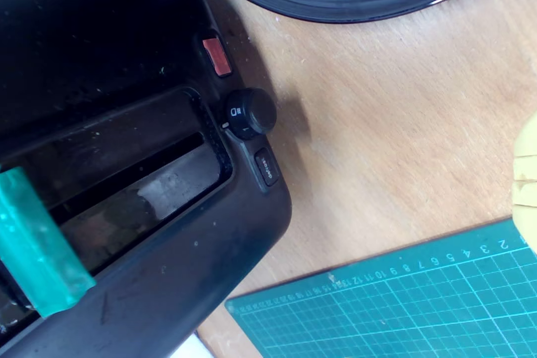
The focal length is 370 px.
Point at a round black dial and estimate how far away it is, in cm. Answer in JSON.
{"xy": [251, 113], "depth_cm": 26.9}
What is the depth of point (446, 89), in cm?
25.7
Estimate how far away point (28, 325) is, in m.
0.158
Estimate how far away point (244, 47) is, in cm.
32.6
